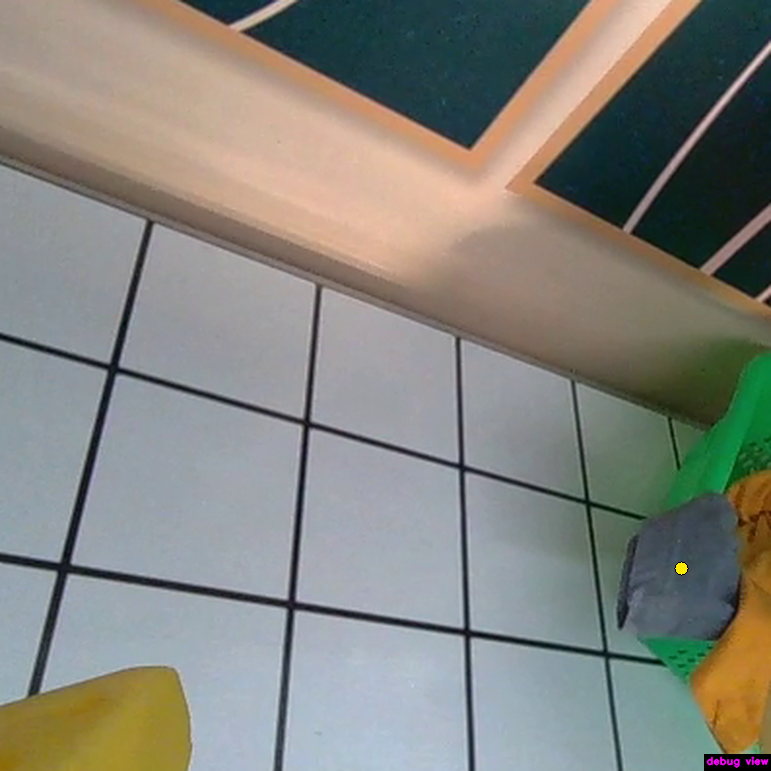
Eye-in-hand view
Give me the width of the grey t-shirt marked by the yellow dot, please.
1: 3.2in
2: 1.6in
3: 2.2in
3
